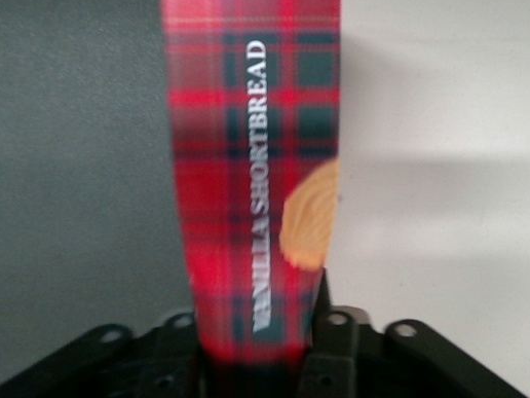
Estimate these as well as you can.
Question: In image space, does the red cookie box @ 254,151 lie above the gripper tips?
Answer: yes

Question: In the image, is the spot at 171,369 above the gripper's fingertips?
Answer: no

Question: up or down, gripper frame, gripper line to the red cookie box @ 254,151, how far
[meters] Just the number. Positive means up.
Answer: +0.064

